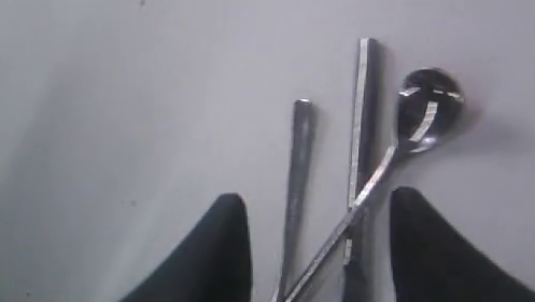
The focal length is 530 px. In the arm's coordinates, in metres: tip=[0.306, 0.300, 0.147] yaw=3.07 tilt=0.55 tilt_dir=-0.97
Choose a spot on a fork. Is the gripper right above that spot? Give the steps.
Fork: at (294, 192)
Where the gripper would land: (410, 204)
Gap right in the picture ≈ -0.062 m
Gap up in the picture ≈ 0.003 m
Picture right, in the arm's axes = (cos(yaw), sin(yaw)) = (cos(3.07), sin(3.07)) = (-0.997, 0.072)
Picture up, in the arm's axes = (-sin(yaw), cos(yaw)) = (-0.072, -0.997)
Move = gap right * picture right + gap up * picture up = -0.062 * (-0.997, 0.072) + 0.003 * (-0.072, -0.997) = (0.062, -0.007) m
Target = tip + move = (0.306, 0.300) + (0.062, -0.007) = (0.368, 0.293) m
Distance to move = sqrt(0.062^2 + (-0.007)^2) = 0.062 m
Lined up (within 0.02 m)? 0.062 >= 0.02, so no
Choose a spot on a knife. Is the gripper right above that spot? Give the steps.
Knife: at (361, 139)
Where the gripper would land: (410, 204)
Gap right in the picture ≈ -0.025 m
Gap up in the picture ≈ 0.031 m
Picture right, in the arm's axes = (cos(yaw), sin(yaw)) = (cos(3.07), sin(3.07)) = (-0.997, 0.072)
Picture up, in the arm's axes = (-sin(yaw), cos(yaw)) = (-0.072, -0.997)
Move = gap right * picture right + gap up * picture up = -0.025 * (-0.997, 0.072) + 0.031 * (-0.072, -0.997) = (0.023, -0.033) m
Target = tip + move = (0.306, 0.300) + (0.023, -0.033) = (0.329, 0.267) m
Distance to move = sqrt(0.023^2 + (-0.033)^2) = 0.040 m
Lined up (within 0.02 m)? 0.040 >= 0.02, so no
